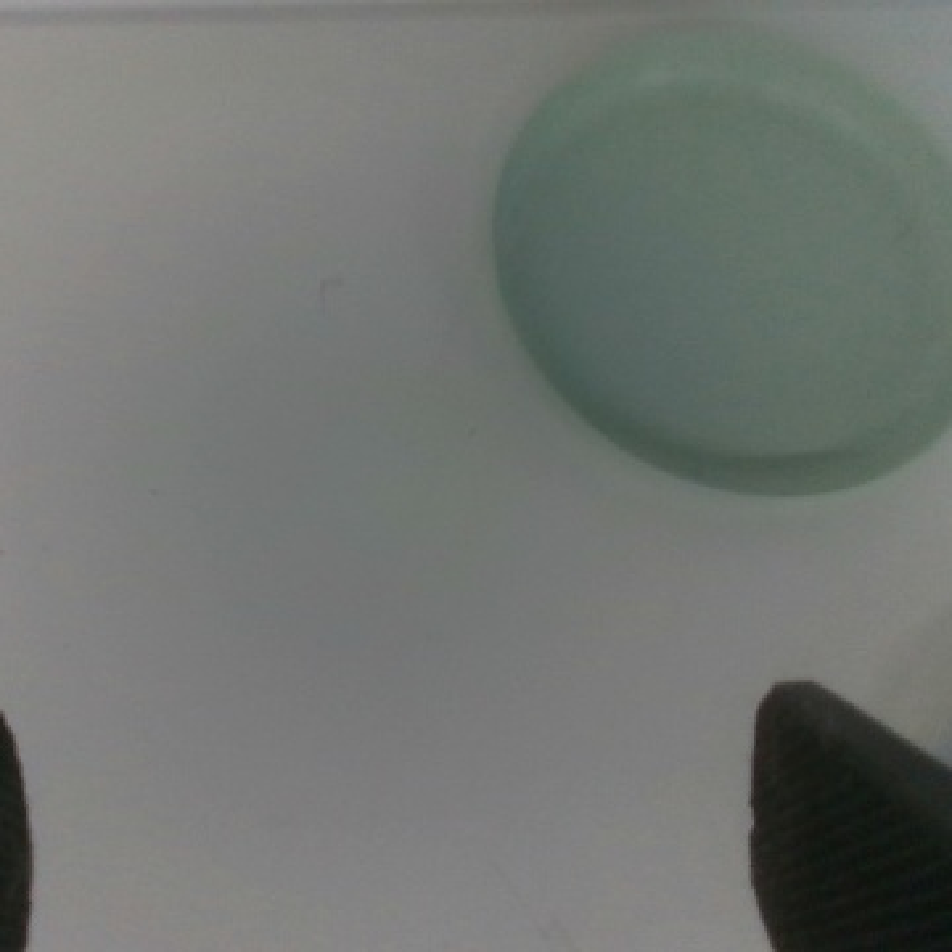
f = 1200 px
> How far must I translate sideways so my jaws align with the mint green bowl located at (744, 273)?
right 14.2 centimeters
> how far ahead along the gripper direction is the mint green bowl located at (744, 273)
35.0 centimeters
